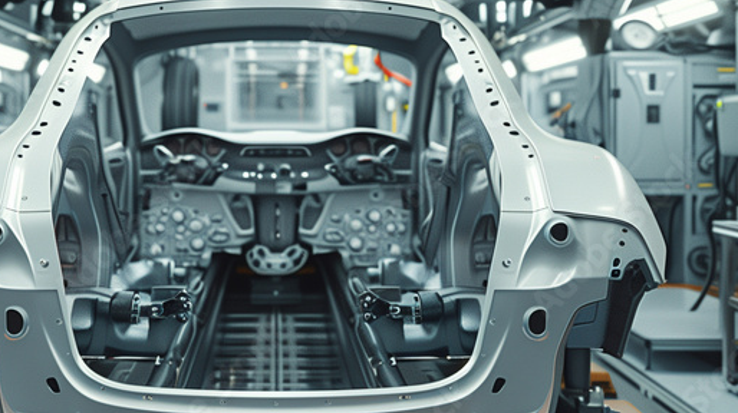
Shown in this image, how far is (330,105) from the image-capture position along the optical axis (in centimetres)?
924

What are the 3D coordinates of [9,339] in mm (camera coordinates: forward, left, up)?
(1840, 1021, -377)

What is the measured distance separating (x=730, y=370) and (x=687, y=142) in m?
2.77

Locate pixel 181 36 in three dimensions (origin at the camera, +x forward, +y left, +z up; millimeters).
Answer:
(3477, 1012, 916)

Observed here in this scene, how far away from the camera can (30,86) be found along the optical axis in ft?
28.4

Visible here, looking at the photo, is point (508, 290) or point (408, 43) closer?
point (508, 290)

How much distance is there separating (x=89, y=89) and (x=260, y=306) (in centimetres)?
249

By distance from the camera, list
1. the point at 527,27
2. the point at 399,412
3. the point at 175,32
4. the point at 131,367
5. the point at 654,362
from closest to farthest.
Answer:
the point at 399,412, the point at 131,367, the point at 175,32, the point at 654,362, the point at 527,27

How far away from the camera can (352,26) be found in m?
3.39

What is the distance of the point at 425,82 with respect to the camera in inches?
149

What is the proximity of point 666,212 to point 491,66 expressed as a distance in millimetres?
5208

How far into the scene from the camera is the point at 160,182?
4.10 metres

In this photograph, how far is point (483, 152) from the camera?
269cm

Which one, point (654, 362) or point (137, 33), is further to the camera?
point (654, 362)

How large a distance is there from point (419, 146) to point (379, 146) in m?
0.33

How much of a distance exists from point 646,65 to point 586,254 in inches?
202

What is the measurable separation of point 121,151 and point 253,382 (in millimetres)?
1424

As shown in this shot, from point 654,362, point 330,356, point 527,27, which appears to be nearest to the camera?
point 330,356

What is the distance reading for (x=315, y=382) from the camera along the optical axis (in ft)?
12.1

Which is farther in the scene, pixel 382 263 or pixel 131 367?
pixel 382 263

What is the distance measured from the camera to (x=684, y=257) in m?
7.07

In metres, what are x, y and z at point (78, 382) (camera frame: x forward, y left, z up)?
(1.88, 0.83, -0.50)

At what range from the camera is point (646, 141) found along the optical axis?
21.8 ft
